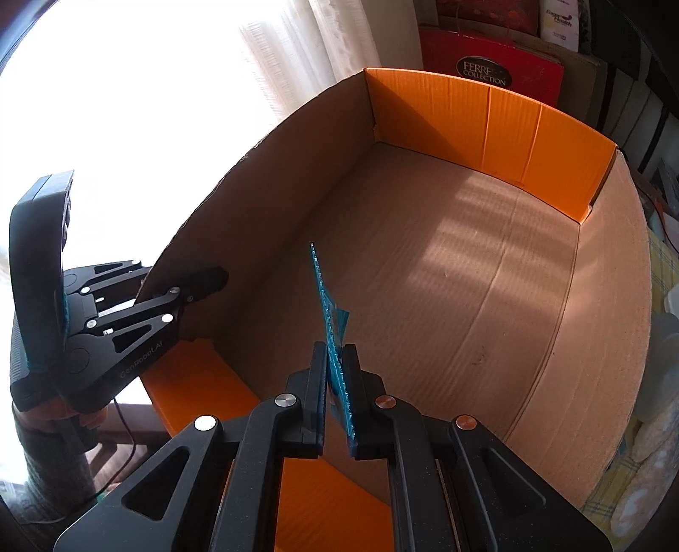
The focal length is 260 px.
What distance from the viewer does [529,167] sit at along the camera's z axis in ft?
0.537

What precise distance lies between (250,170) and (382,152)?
0.149 meters

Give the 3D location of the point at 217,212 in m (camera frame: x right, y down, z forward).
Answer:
(-0.083, -0.049, 0.171)

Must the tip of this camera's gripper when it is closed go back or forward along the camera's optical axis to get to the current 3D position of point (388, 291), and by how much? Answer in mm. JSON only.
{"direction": "forward", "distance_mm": 60}

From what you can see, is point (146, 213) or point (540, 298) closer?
point (540, 298)

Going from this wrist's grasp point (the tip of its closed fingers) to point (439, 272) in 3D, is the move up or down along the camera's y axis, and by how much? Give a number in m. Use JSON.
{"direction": "up", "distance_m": 0.043}

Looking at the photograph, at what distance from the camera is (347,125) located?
22.5 cm

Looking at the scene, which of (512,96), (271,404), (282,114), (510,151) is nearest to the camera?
(271,404)

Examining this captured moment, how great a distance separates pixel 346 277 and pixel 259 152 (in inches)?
4.64

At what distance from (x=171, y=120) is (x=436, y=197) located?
15.04 inches

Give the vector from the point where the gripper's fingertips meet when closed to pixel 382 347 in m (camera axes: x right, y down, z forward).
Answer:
(0.033, 0.008, 0.044)

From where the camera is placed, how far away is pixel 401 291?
186 millimetres

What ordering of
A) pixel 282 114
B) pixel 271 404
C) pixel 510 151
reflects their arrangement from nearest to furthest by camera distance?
pixel 271 404 → pixel 510 151 → pixel 282 114

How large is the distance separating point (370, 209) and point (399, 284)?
7.7 cm

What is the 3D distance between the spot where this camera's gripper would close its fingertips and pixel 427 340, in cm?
7.3

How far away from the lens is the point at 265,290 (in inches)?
8.69

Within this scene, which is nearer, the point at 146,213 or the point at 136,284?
the point at 136,284

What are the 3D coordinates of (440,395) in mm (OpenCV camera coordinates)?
(70, 74, 149)

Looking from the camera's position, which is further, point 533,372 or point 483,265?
point 483,265

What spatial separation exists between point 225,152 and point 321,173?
0.271 m

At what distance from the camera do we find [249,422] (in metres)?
0.067

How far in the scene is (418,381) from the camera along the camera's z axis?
157 mm

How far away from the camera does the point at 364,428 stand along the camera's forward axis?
2.76 inches

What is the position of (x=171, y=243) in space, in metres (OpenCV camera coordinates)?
(-0.109, -0.026, 0.152)

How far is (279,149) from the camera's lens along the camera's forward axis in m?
0.187

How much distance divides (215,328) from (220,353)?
0.023 meters

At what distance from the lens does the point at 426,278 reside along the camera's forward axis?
0.605 feet
